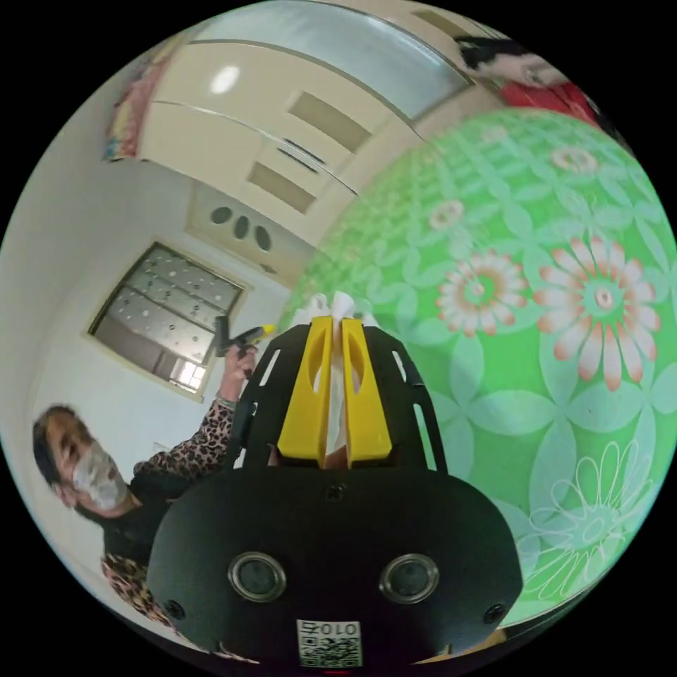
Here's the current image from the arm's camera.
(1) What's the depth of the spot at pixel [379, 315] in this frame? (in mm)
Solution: 243 millimetres
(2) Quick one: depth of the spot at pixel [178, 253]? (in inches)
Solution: 57.8 inches
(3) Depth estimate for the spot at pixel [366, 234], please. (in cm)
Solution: 39.0 centimetres
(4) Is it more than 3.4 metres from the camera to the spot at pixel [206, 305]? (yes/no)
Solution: no
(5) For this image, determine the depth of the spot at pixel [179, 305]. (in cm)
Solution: 143.9 centimetres
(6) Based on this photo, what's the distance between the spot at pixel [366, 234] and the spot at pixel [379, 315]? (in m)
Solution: 0.252 metres
